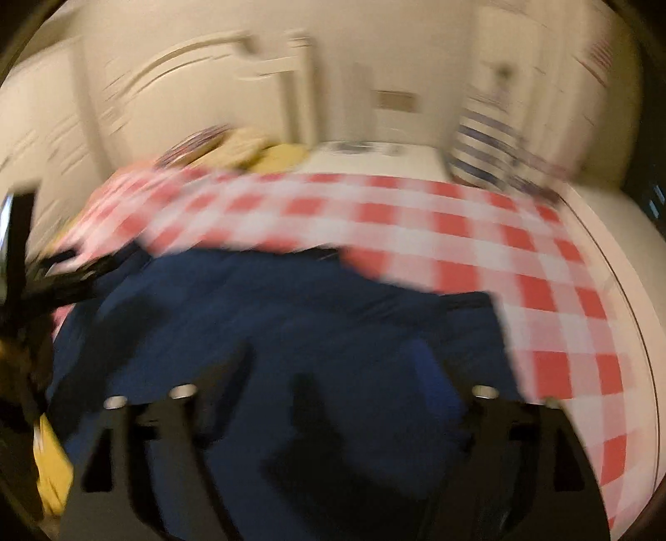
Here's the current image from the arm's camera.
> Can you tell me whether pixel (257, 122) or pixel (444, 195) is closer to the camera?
pixel (444, 195)
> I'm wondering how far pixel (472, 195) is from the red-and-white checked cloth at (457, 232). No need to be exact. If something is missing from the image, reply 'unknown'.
approximately 0.13 metres
